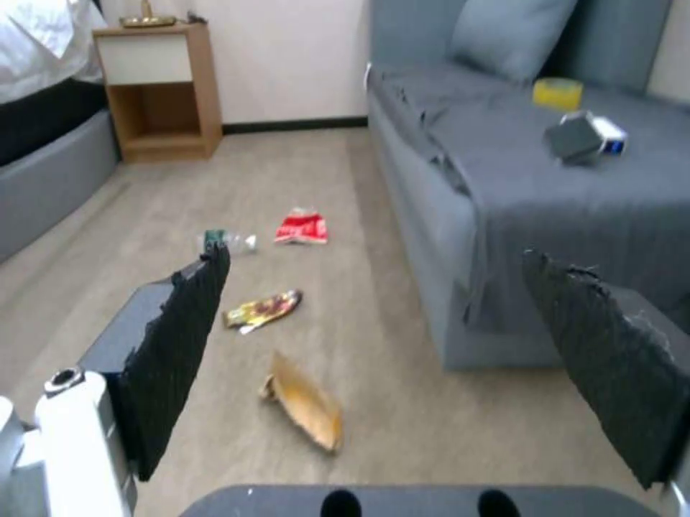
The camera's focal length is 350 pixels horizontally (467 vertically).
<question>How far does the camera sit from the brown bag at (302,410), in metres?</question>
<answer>0.651 metres</answer>
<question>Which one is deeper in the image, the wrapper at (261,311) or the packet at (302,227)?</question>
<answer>the packet</answer>
